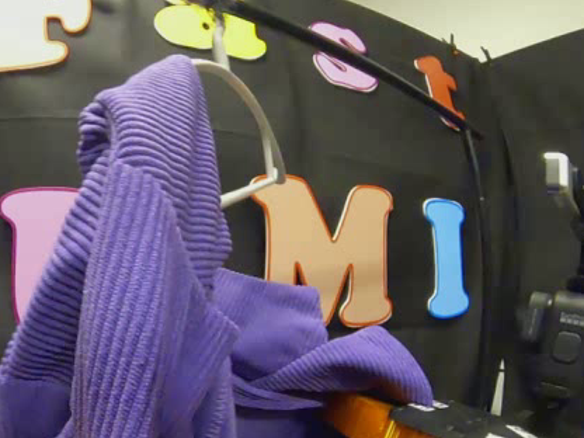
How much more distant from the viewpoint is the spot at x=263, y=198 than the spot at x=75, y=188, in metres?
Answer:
The gap is 0.12 m.
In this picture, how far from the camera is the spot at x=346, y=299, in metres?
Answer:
Around 0.77 m.
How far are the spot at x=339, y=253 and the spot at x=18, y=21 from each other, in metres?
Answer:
Around 0.71 m, point to point.
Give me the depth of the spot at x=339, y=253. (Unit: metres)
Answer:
Roughly 0.77 m from the viewpoint.
